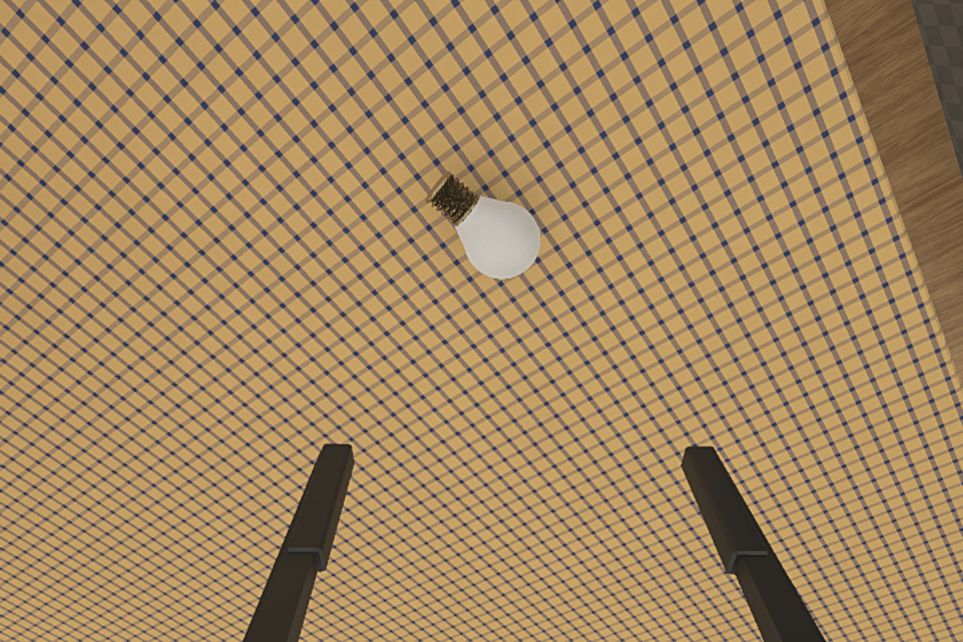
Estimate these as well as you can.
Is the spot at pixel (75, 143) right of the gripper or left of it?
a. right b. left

b

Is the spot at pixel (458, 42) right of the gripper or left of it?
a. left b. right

a

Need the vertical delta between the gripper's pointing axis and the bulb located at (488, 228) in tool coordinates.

1.2cm up

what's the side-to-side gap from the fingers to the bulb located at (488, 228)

0.6cm left

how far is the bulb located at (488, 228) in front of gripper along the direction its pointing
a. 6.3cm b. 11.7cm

b

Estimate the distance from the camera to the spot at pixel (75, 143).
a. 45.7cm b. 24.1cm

b

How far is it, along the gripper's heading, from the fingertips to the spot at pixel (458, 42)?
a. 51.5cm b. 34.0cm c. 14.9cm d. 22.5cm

c

